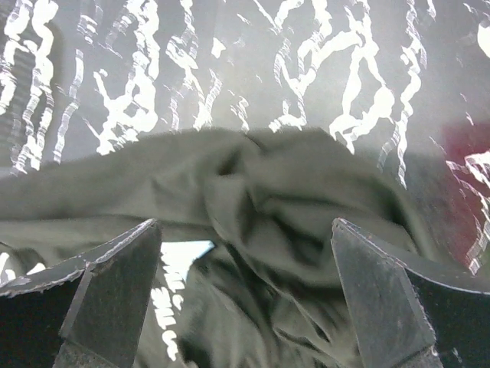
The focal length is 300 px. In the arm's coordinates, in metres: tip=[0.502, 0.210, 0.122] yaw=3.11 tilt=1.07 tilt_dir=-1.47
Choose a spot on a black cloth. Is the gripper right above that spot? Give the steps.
Black cloth: at (264, 193)
Where the gripper would land: (273, 232)
Offset right in the image ≈ -0.007 m
Offset up in the image ≈ 0.031 m
Image right, in the arm's axes = (cos(yaw), sin(yaw)) = (cos(3.11), sin(3.11)) = (-1.000, 0.032)
Image up, in the arm's axes = (-sin(yaw), cos(yaw)) = (-0.032, -1.000)
Move = offset right × image right + offset up × image up = -0.007 × (-1.000, 0.032) + 0.031 × (-0.032, -1.000) = (0.006, -0.031) m
New position = tip + move = (0.502, 0.210) + (0.006, -0.031) = (0.508, 0.179) m
Distance to move = √(0.006² + (-0.031)²) = 0.032 m
Lined up (within 0.02 m)? 0.032 ≥ 0.02, so no
